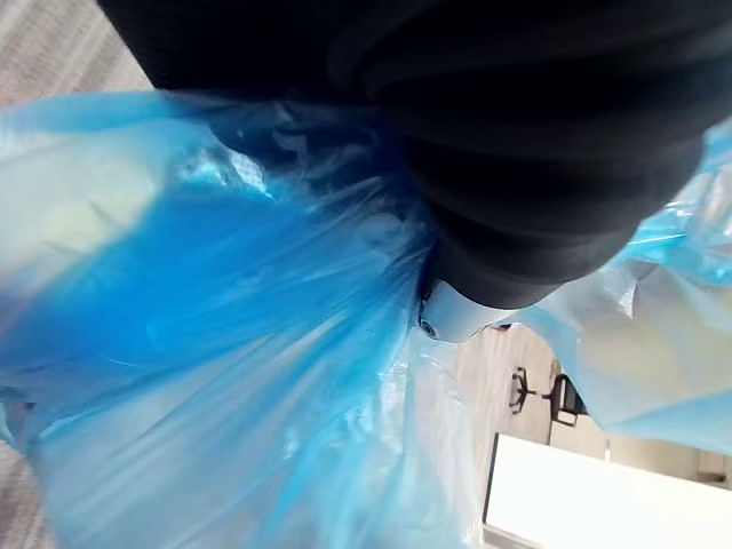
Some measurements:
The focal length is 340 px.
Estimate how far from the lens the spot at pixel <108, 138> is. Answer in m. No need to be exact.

Seen from the camera, the spot at pixel <108, 138> lies at a depth of 0.10 metres.

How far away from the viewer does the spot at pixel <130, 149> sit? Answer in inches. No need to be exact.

The spot at pixel <130, 149> has a depth from the camera of 4 inches.

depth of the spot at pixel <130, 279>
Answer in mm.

The distance from the camera to the spot at pixel <130, 279> is 110 millimetres.

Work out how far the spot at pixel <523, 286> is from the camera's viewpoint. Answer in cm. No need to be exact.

The camera sees the spot at pixel <523, 286> at a depth of 9 centimetres.

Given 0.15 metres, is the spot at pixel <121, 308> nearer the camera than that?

Yes

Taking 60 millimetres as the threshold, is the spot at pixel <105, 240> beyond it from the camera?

Yes

